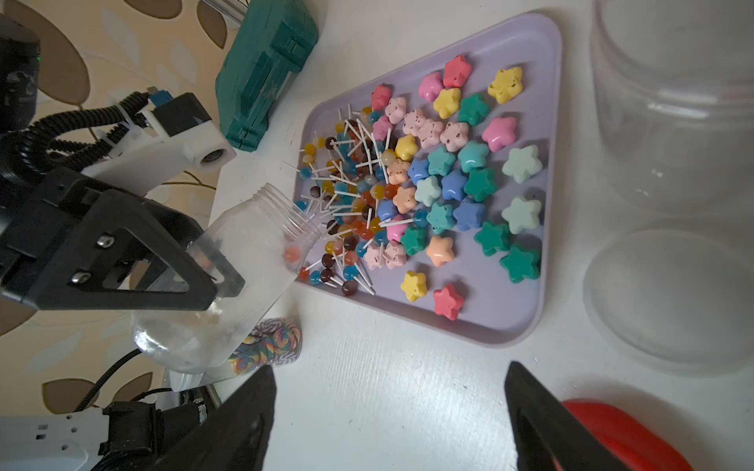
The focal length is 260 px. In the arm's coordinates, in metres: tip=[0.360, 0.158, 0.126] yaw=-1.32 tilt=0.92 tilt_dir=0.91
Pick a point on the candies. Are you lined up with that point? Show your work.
Candies: at (405, 200)
Where the gripper would land if lowered vertically: (488, 339)
Offset right in the picture ≈ -0.059 m
Offset up in the picture ≈ 0.103 m
Picture right, in the arm's axes = (cos(yaw), sin(yaw)) = (cos(-1.32), sin(-1.32)) = (0.248, -0.969)
Picture up, in the arm's axes = (-sin(yaw), cos(yaw)) = (0.969, 0.248)
Move = offset right · picture right + offset up · picture up = -0.059 · (0.248, -0.969) + 0.103 · (0.969, 0.248) = (0.085, 0.083) m
Goal = tip + move = (0.360, 0.158) + (0.085, 0.083) = (0.445, 0.241) m
Distance to move = √(0.085² + 0.083²) = 0.119 m
Lined up (within 0.02 m)? 0.119 ≥ 0.02, so no
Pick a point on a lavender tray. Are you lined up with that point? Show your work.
Lavender tray: at (494, 318)
Where the gripper would land if lowered vertically: (488, 339)
Offset right in the picture ≈ 0.003 m
Offset up in the picture ≈ 0.014 m
Picture right, in the arm's axes = (cos(yaw), sin(yaw)) = (cos(-1.32), sin(-1.32)) = (0.248, -0.969)
Picture up, in the arm's axes = (-sin(yaw), cos(yaw)) = (0.969, 0.248)
Move = offset right · picture right + offset up · picture up = 0.003 · (0.248, -0.969) + 0.014 · (0.969, 0.248) = (0.014, 0.001) m
Goal = tip + move = (0.360, 0.158) + (0.014, 0.001) = (0.374, 0.159) m
Distance to move = √(0.014² + 0.001²) = 0.014 m
Lined up (within 0.02 m)? 0.014 < 0.02, so yes
